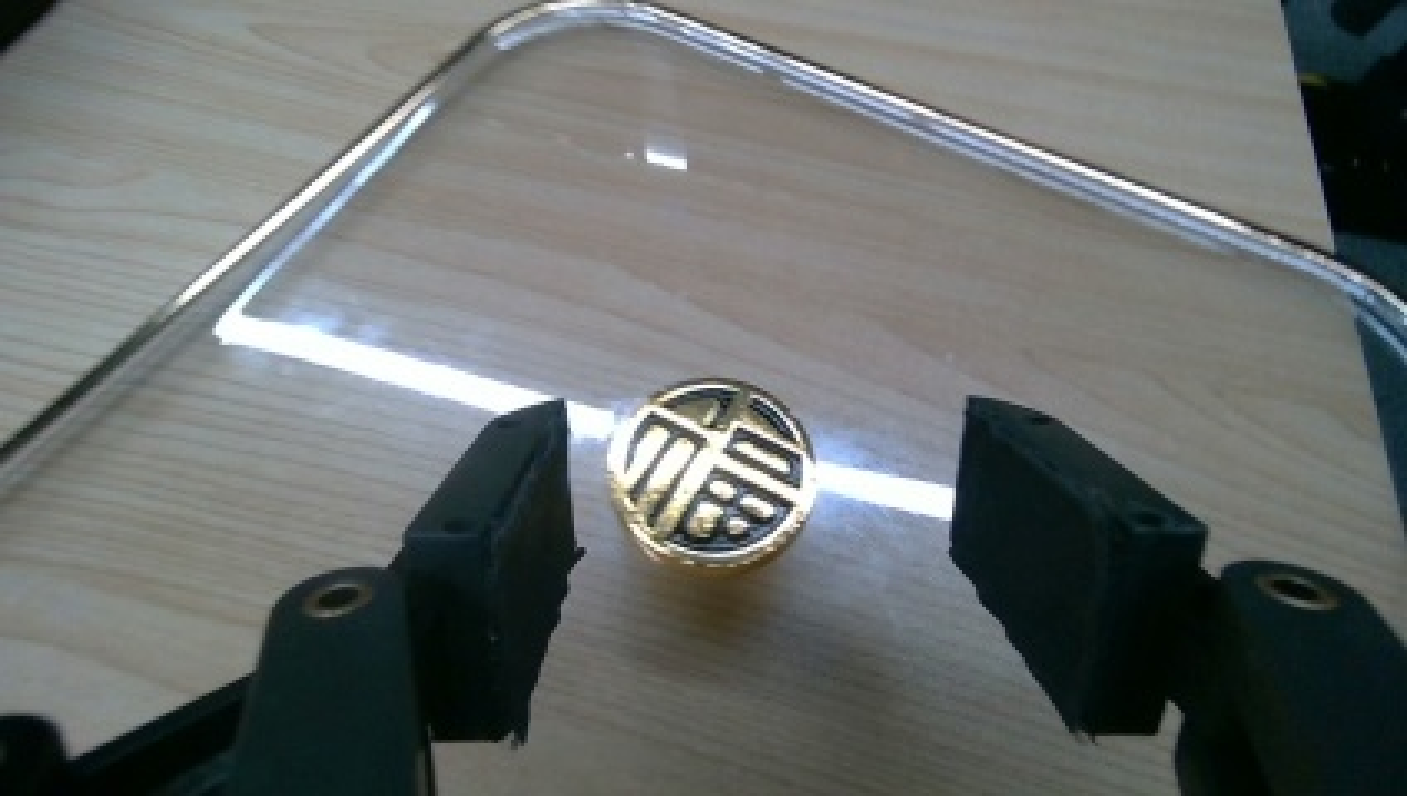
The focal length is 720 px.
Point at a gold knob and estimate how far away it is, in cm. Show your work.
Location: (711, 475)
Opposite edges: (608, 472), (811, 472)
Size in pixels = 811 - 608 = 203 px
Physical size ≈ 3.1 cm
Distance = focal length × physical size / size in pixels = 720 × 3.1 / 203 = 11.0 cm
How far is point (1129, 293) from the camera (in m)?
0.168
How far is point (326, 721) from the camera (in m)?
0.050
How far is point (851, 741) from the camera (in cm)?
12.2
